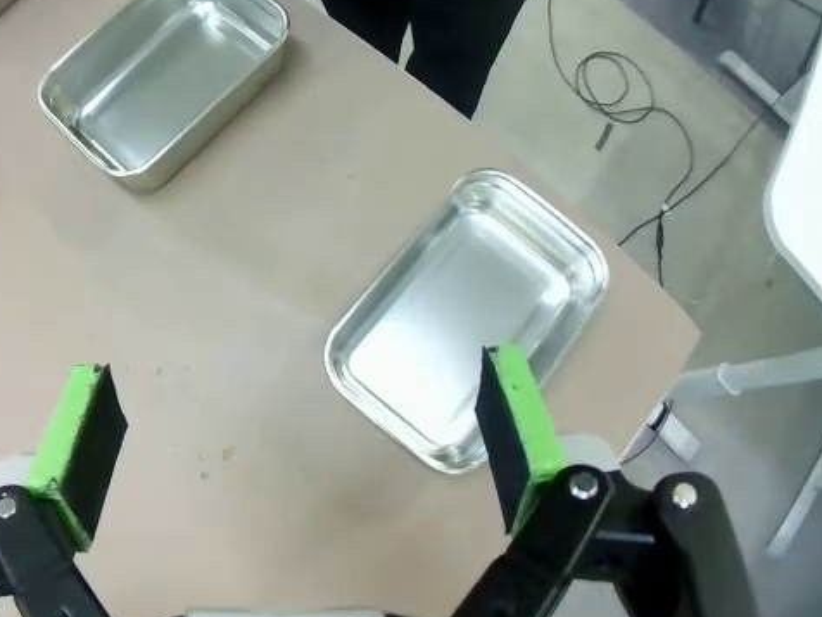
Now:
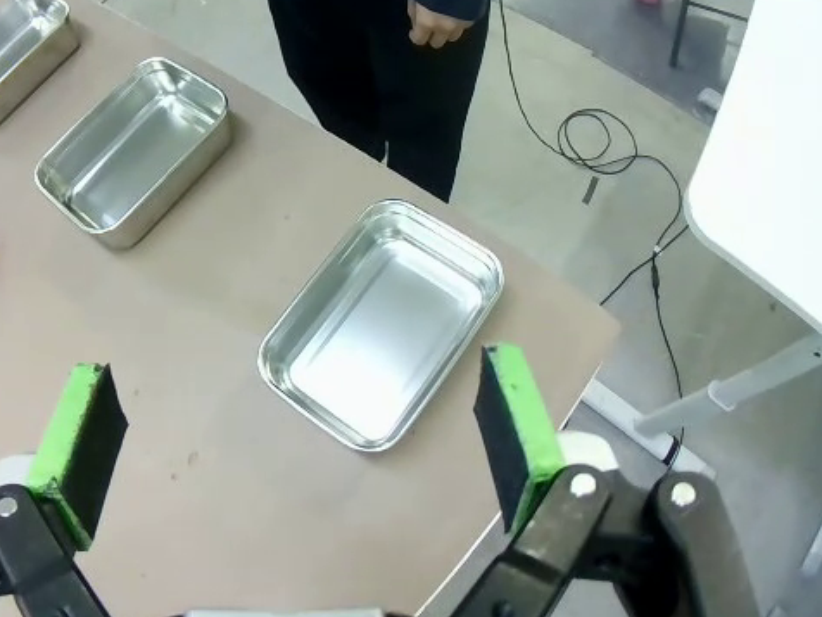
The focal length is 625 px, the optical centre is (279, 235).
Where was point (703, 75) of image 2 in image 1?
[726, 36]
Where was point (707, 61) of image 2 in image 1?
[730, 23]
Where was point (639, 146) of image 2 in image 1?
[656, 98]
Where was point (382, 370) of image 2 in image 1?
[455, 366]
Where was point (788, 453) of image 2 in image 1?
[768, 433]
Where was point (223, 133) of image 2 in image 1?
[278, 59]
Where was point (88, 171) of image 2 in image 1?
[101, 90]
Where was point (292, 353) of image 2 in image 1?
[352, 340]
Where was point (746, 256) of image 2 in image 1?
[816, 270]
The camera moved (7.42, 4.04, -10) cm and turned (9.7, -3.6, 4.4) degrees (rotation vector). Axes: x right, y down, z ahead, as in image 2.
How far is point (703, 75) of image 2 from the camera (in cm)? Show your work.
Match in image 1: (726, 36)
Lens distortion: too large to triangulate
Estimated depth ≈ 150.7 cm
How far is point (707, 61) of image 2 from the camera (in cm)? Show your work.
Match in image 1: (730, 23)
Lens distortion: too large to triangulate
Estimated depth ≈ 152.3 cm
